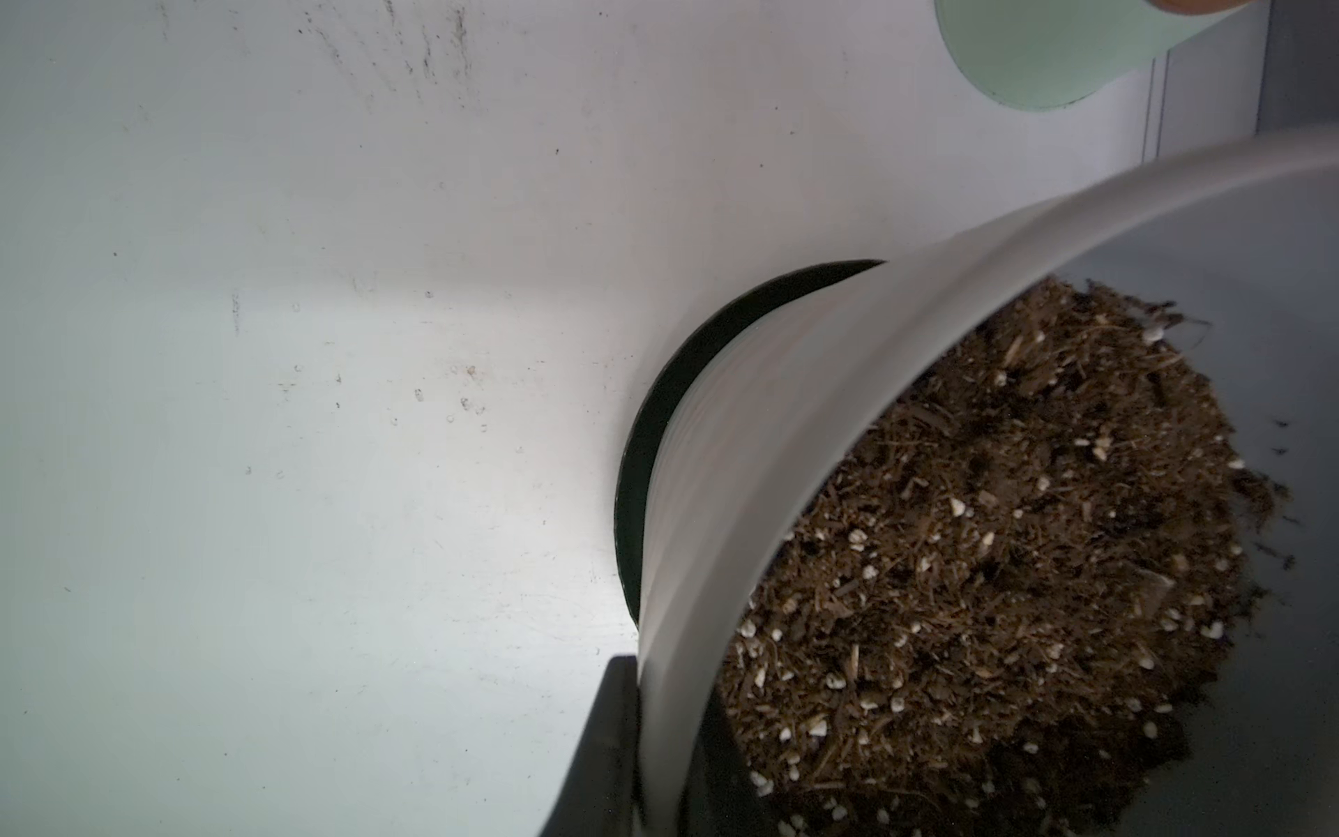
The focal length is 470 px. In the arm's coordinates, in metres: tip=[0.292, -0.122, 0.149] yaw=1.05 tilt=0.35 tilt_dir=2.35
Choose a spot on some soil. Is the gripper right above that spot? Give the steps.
Soil: pixel (997, 602)
Where the gripper would land: (663, 678)
Offset right in the image ≈ 0.126 m
Offset up in the image ≈ -0.023 m (measured parallel to the ground, though from here the point appears above the landing spot)
Image right, in the arm's axes = (cos(yaw), sin(yaw)) = (cos(1.05), sin(1.05)) = (0.498, 0.867)
Image up, in the arm's axes = (-sin(yaw), cos(yaw)) = (-0.867, 0.498)
Move = offset right * image right + offset up * image up = 0.126 * (0.498, 0.867) + (-0.023) * (-0.867, 0.498) = (0.083, 0.098) m
Goal = tip + move = (0.292, -0.122) + (0.083, 0.098) = (0.375, -0.024) m
Length of the move = sqrt(0.083^2 + 0.098^2) = 0.128 m
Lined up (within 0.02 m)? 0.128 >= 0.02, so no
